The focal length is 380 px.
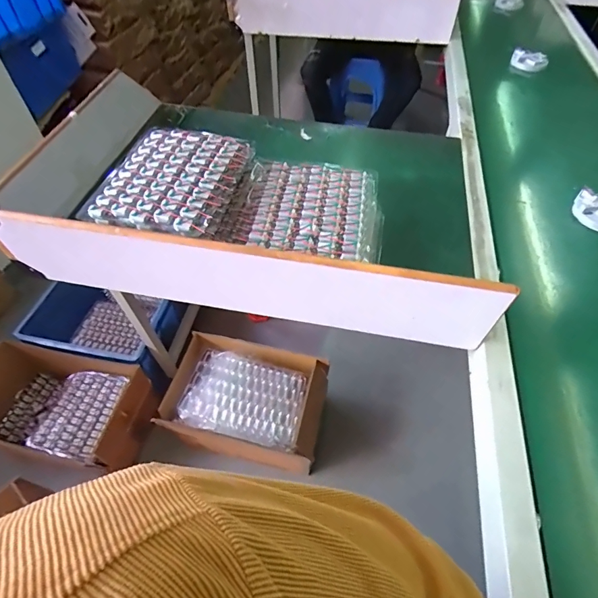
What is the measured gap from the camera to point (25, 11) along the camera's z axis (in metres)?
1.657

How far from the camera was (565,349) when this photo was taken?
123.7 centimetres

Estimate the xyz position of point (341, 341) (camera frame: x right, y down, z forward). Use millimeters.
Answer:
(152, 152, 1373)

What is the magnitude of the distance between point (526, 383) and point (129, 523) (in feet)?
4.849

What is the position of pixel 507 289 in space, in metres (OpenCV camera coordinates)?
(0.266, -0.012, 0.486)

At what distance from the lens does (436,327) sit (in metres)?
0.574

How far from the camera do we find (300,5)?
129.7cm

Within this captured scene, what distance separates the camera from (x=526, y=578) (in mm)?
407

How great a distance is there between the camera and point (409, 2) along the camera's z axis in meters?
1.270

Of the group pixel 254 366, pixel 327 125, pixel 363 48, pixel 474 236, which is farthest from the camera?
pixel 363 48

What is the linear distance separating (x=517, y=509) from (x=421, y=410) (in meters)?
0.893

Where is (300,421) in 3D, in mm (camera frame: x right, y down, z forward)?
(5, 332, 1034)

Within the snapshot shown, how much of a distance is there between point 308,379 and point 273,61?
1.611m

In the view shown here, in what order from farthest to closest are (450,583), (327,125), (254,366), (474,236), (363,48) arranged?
(363,48) > (254,366) > (327,125) > (474,236) > (450,583)

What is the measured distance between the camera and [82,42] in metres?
1.741

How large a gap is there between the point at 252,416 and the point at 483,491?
648 millimetres

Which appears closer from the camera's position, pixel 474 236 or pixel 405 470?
pixel 474 236

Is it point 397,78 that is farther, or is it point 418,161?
point 397,78

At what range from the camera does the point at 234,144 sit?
2.163ft

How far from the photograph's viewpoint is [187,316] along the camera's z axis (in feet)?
4.353

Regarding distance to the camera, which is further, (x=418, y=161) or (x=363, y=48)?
(x=363, y=48)

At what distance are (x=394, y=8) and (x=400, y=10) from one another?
22mm
